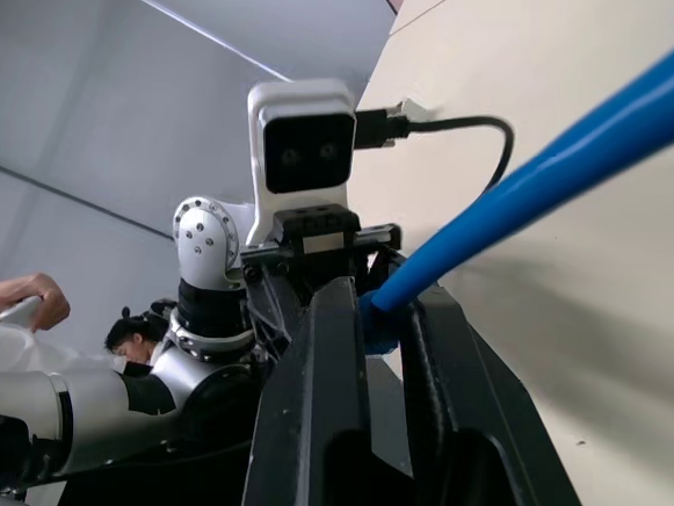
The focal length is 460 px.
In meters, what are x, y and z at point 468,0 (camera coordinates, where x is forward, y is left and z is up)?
(0.497, -0.143, 0.276)

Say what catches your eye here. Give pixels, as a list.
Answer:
- cable (542, 180)
- person (14, 366)

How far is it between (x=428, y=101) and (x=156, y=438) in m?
0.400

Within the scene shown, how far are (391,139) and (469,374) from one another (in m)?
0.169

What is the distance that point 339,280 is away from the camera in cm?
9.1

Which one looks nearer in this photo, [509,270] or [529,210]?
[529,210]

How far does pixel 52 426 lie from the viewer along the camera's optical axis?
0.908 ft

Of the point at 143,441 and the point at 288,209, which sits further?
the point at 143,441

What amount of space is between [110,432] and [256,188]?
205 mm

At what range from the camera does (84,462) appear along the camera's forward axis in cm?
28.4

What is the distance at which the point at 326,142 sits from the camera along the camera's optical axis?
0.654 ft

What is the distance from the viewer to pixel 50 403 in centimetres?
28.2

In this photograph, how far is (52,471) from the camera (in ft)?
0.886

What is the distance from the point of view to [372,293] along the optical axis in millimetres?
86

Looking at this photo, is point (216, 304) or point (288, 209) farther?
point (216, 304)

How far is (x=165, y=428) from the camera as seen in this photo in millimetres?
319

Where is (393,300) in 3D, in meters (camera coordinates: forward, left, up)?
(0.078, -0.010, -0.008)

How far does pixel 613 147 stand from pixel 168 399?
13.36 inches
